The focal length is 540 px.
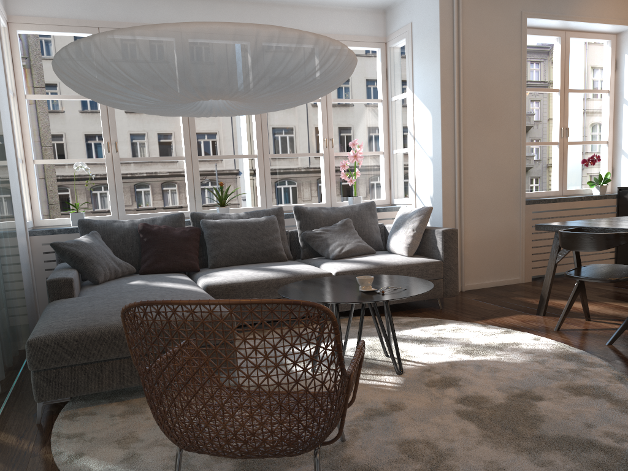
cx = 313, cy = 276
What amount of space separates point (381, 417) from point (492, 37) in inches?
158

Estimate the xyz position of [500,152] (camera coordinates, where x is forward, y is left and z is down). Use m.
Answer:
(5.11, -1.75, -1.17)

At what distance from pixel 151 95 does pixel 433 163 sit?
10.5 ft

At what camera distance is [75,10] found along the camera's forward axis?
4.54 meters

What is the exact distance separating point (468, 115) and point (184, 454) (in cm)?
403

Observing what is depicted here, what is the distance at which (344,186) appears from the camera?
54.1m

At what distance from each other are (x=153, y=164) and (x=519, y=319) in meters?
57.4

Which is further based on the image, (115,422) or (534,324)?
(534,324)

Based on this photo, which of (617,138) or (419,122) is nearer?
(419,122)

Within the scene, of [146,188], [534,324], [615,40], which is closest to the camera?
[534,324]

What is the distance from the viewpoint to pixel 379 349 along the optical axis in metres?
3.37

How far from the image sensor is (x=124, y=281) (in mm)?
3802

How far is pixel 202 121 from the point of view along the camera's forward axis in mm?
56452

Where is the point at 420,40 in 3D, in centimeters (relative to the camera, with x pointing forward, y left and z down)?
(501, -98, -218)

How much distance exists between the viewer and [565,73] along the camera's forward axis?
5560 millimetres

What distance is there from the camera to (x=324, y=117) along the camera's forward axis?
17.8 ft

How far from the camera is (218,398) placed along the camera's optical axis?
6.98ft

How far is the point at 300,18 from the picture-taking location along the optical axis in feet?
17.2

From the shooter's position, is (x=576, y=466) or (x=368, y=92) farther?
(x=368, y=92)

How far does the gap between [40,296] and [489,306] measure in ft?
12.0

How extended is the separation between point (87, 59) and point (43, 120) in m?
60.5

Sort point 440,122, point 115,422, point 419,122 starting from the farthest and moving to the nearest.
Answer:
point 419,122
point 440,122
point 115,422

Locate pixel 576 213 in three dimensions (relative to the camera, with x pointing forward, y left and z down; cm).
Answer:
(552, -267, -64)
